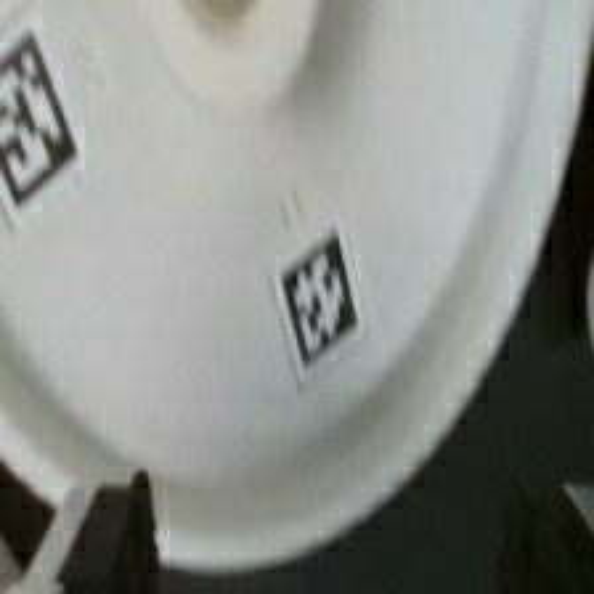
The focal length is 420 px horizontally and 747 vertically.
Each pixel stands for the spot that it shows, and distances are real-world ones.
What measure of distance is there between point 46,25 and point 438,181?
0.118 meters

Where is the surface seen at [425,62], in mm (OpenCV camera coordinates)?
(38, -40, 129)

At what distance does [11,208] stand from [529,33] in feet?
0.520

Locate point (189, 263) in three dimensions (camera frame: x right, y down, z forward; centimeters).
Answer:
(-3.5, -0.5, 13.1)

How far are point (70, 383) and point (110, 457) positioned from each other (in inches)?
0.71

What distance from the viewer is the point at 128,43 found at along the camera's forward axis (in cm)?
11.8

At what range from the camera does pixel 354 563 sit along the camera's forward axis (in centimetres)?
16.4

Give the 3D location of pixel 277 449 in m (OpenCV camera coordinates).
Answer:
(-0.009, 0.031, 0.148)

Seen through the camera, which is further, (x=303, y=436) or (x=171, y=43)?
(x=303, y=436)

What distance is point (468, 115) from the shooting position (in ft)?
0.436

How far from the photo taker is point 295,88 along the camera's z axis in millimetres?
125

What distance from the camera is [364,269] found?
139mm

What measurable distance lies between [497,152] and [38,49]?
138 mm

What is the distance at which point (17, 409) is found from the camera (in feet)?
0.412

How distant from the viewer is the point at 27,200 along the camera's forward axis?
12.3 cm

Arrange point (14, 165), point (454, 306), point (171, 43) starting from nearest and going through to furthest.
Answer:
point (171, 43) < point (14, 165) < point (454, 306)

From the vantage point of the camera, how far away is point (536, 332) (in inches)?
6.06

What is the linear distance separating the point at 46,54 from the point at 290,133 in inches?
2.71

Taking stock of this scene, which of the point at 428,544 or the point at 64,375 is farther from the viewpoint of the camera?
the point at 428,544

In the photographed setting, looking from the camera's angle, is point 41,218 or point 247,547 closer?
point 41,218

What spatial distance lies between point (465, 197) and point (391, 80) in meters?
0.034

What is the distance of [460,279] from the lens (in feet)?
0.474

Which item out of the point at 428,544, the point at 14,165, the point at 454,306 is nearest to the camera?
the point at 14,165
